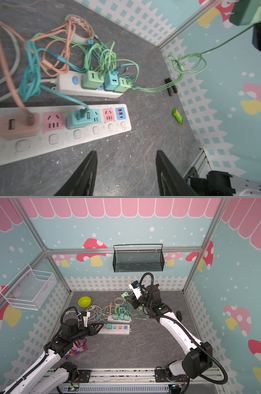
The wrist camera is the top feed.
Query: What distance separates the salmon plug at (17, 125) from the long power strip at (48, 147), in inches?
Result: Estimated: 2.6 inches.
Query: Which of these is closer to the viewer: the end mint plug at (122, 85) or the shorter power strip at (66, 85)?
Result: The shorter power strip, it seems.
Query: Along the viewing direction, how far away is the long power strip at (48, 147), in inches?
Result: Depth: 7.2 inches.
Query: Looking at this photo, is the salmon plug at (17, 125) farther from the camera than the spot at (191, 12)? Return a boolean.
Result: false
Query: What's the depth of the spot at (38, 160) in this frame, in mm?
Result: Looks like 191 millimetres.
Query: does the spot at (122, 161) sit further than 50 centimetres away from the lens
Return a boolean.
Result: false
